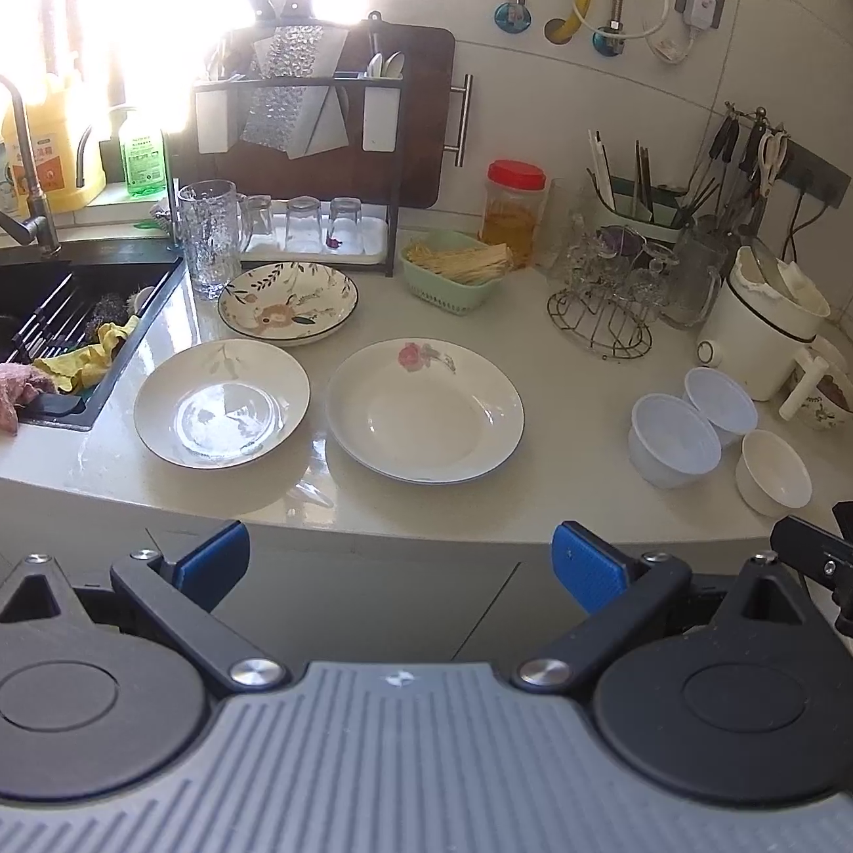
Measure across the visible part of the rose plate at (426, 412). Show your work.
Physical size ≈ 20.4 cm
Edge pixels: (327, 384), (522, 438)
Size in the image = √((522 − 327)² + (438 − 384)²) = 202 px
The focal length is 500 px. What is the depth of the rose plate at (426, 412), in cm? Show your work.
Depth = focal length × physical size / size in the image = 500 × 20.4 / 202 = 50.5 cm
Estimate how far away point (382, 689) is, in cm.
5.7
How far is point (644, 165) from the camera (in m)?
0.642
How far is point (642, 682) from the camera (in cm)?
5.4
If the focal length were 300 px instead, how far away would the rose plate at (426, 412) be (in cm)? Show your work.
Depth = focal length × physical size / size in the image = 300 × 20.4 / 202 = 30.3 cm
